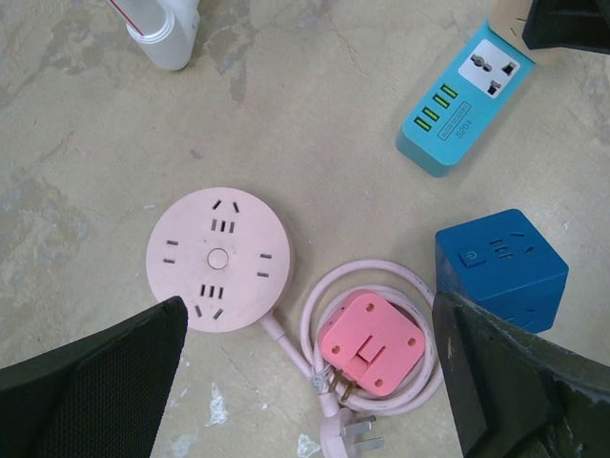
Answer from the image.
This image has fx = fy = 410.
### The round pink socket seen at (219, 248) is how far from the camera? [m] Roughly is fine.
0.28 meters

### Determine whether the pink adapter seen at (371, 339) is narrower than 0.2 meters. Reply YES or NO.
YES

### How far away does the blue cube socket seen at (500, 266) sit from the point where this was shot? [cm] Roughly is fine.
24 centimeters

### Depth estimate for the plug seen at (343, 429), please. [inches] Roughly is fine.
10 inches

